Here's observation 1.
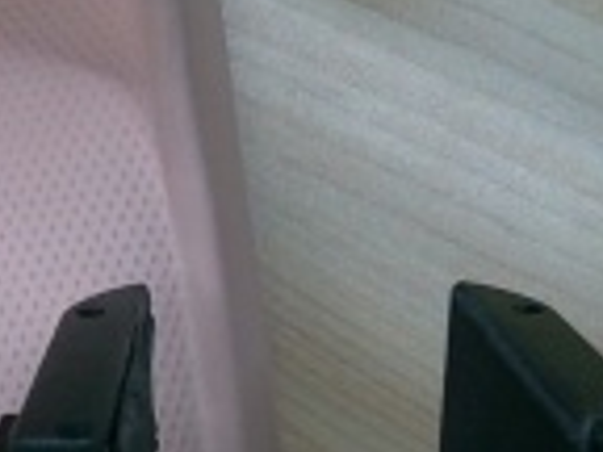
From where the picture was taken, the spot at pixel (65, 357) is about 81 mm away.
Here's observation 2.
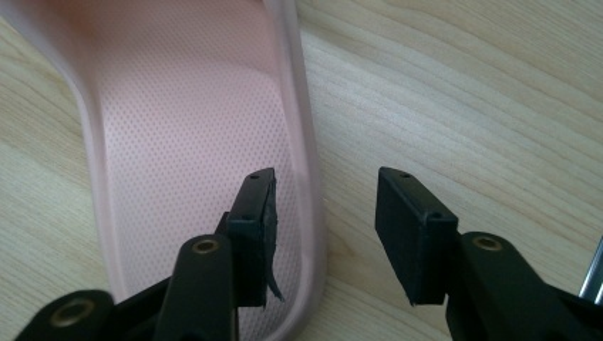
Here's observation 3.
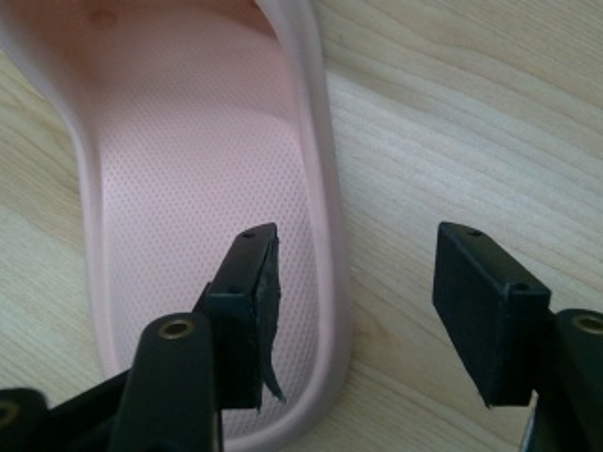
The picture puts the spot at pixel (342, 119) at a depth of 174 mm.
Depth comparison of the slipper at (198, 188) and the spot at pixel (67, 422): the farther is the slipper at (198, 188).
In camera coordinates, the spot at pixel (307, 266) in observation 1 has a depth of 152 mm.
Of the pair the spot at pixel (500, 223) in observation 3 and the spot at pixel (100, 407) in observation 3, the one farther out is the spot at pixel (500, 223) in observation 3.
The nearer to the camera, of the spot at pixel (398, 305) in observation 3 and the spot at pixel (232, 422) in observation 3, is the spot at pixel (232, 422) in observation 3.
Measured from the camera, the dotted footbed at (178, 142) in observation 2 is 116 mm away.
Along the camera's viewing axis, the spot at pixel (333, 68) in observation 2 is 154 mm out.
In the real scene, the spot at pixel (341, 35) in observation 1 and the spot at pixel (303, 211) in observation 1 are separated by 32 mm, point to point.
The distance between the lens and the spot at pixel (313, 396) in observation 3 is 125 mm.
